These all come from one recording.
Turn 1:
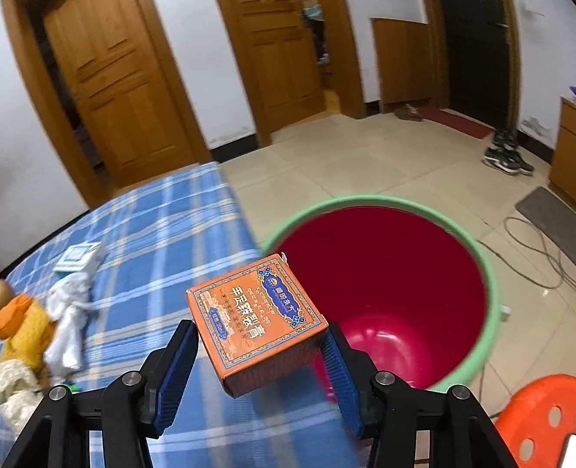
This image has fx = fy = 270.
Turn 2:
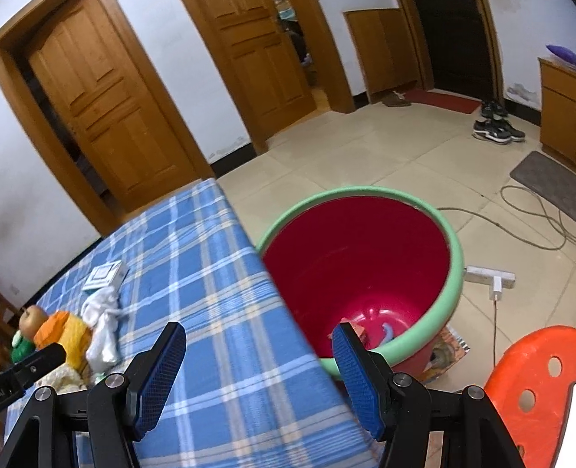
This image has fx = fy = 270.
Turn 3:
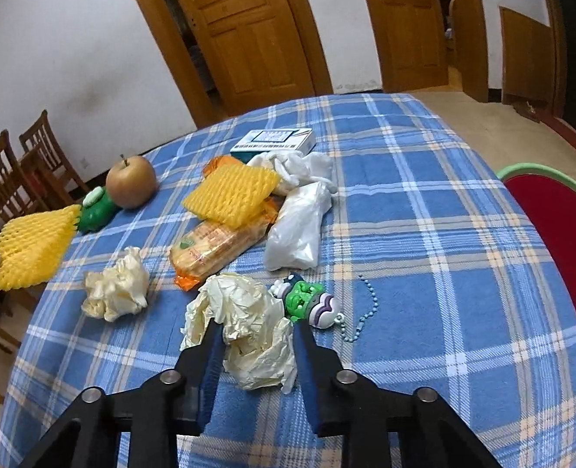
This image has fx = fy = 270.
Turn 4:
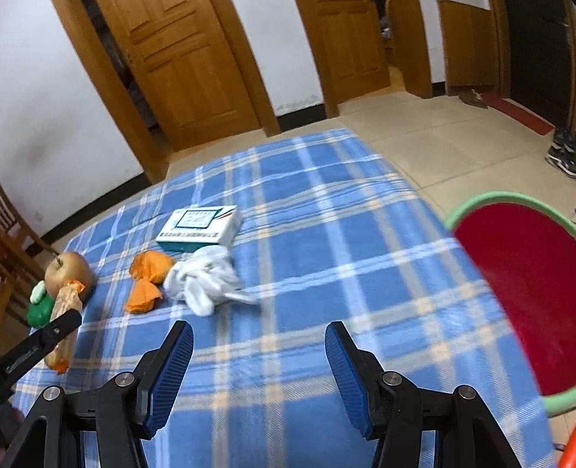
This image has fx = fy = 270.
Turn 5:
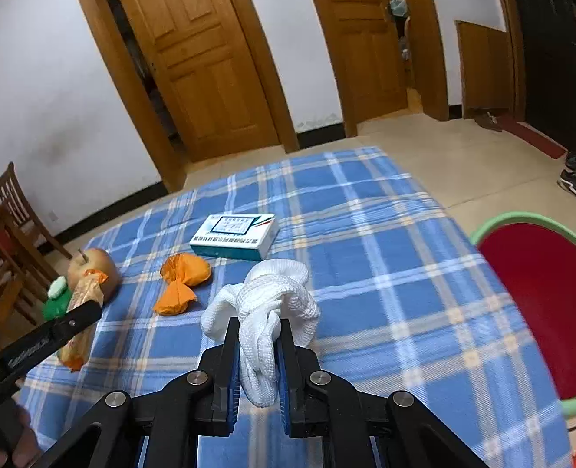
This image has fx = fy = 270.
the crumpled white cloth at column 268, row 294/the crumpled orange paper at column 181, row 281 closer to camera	The crumpled white cloth.
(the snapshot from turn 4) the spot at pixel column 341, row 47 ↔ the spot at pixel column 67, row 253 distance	87.0 inches.
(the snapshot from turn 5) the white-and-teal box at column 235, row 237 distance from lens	10.5 inches.
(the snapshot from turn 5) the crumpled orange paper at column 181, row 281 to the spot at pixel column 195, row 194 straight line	7.7 inches.
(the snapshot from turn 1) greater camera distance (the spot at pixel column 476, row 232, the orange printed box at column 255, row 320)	The spot at pixel column 476, row 232.
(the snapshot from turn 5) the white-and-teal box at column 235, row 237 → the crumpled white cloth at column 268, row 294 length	6.2 inches.
